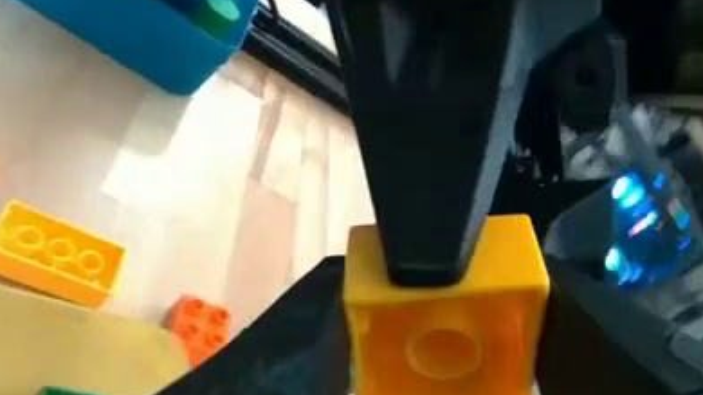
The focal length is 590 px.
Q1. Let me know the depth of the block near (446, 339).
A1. 9.3cm

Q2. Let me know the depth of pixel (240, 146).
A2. 48.9cm

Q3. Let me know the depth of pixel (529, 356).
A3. 9.3cm

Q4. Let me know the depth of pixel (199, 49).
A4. 45.0cm

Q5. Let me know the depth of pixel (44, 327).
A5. 26.0cm

